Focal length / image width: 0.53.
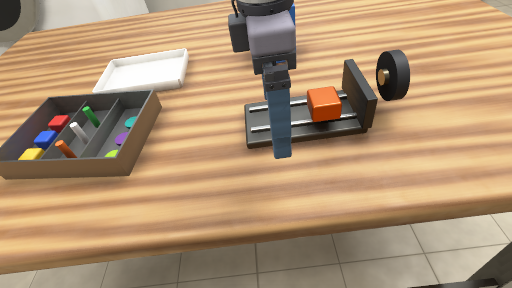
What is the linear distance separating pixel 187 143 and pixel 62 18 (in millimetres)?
1616

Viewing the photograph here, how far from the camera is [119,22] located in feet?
3.535

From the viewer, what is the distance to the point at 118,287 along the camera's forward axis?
1.186m

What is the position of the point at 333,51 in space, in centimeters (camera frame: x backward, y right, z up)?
(-71.8, 20.0, 23.8)

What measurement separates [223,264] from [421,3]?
47.07 inches

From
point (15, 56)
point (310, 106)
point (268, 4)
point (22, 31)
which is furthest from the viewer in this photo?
point (22, 31)

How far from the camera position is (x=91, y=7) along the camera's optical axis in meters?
1.576

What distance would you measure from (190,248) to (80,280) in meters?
1.141

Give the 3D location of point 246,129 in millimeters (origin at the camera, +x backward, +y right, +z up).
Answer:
(-526, -18, 27)

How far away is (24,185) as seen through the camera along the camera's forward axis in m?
0.524

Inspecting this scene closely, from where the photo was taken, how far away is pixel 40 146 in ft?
1.887

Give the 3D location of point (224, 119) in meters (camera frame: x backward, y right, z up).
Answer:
(-0.583, -0.066, 0.051)

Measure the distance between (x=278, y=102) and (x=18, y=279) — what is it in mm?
1610

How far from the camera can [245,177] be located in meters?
0.469

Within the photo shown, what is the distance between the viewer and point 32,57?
3.110 feet

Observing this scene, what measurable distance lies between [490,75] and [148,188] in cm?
70.6

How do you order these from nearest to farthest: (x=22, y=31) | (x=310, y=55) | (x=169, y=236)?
(x=169, y=236) → (x=310, y=55) → (x=22, y=31)

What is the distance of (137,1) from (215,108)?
193.0 centimetres

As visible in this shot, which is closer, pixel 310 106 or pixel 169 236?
pixel 169 236

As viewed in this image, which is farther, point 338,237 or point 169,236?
point 338,237

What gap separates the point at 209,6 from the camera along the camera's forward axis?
3.514 ft

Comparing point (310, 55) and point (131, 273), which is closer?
point (310, 55)

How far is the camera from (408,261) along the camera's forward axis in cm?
110.9
